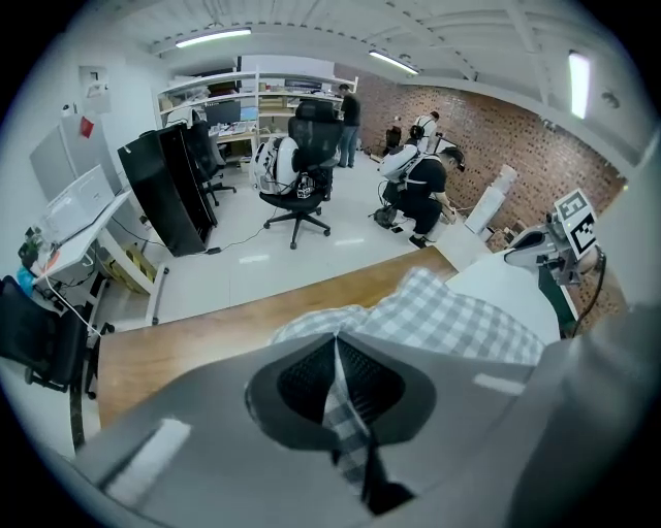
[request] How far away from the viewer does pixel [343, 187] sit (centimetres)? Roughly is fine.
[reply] 233
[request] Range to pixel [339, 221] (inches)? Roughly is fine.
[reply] 67
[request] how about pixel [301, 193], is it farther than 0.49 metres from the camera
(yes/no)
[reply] yes
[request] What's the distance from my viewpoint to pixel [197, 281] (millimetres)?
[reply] 991
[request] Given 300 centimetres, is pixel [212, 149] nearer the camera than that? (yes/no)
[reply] yes
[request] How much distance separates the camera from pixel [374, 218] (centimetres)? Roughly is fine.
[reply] 183
